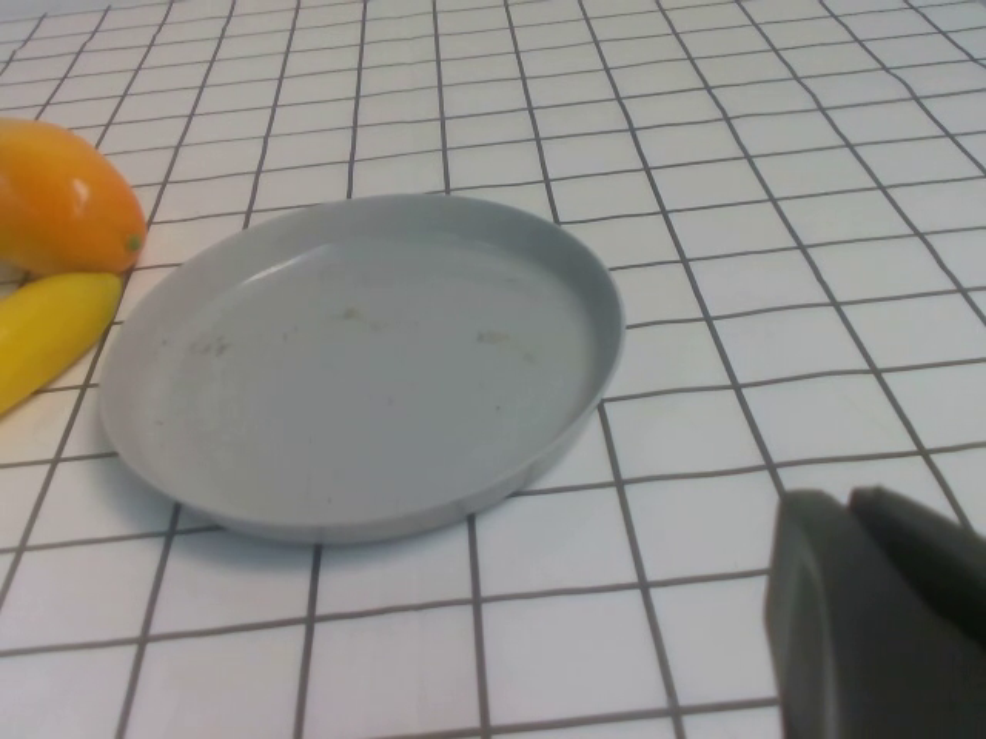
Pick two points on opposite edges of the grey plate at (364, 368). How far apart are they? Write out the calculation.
True size ≈ 18.9 cm
Edge pixels: (100, 411), (622, 329)
Size in pixels = √((622 - 100)² + (411 - 329)²) = 528 px
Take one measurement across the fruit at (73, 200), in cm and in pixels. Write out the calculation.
True size ≈ 5.7 cm
Edge pixels: (73, 134), (73, 270)
Size in pixels = 270 - 134 = 136 px
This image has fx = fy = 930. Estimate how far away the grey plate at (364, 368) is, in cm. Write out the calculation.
Distance from the camera = focal length · true size / size in pixels = 930 · 18.9 / 528 = 33.3 cm
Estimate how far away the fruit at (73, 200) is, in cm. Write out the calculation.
Distance from the camera = focal length · true size / size in pixels = 930 · 5.7 / 136 = 39.0 cm
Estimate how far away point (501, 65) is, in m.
0.55
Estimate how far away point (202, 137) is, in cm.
51.3
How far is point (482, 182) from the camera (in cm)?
45.5
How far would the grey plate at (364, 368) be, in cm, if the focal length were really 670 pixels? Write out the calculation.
Distance from the camera = focal length · true size / size in pixels = 670 · 18.9 / 528 = 24.0 cm
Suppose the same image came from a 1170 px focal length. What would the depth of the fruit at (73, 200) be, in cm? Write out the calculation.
Distance from the camera = focal length · true size / size in pixels = 1170 · 5.7 / 136 = 49.0 cm
